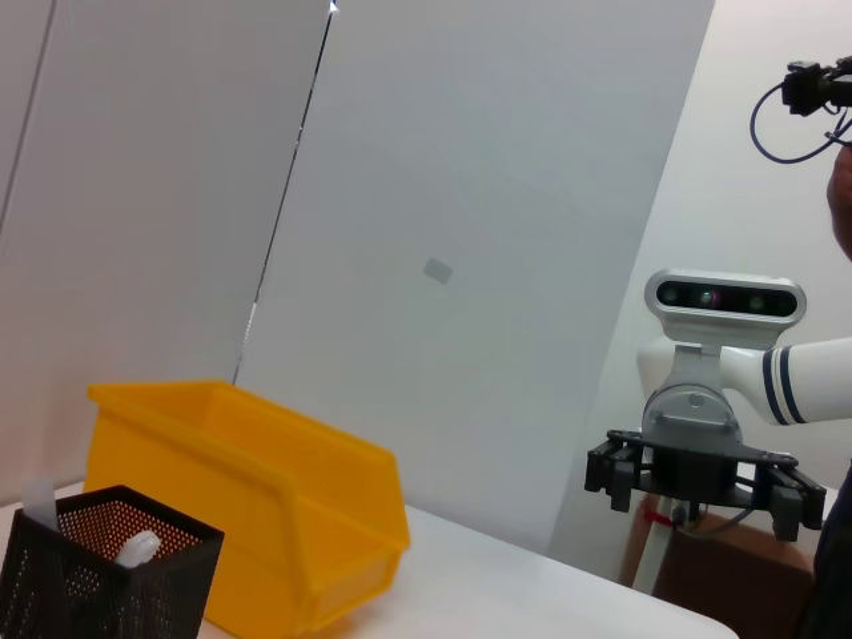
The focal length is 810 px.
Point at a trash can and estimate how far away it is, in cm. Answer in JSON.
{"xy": [265, 506], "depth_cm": 52.1}
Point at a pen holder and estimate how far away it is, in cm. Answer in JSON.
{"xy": [100, 565], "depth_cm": 36.1}
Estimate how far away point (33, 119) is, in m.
0.565
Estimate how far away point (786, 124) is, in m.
2.569
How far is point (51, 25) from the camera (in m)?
0.557
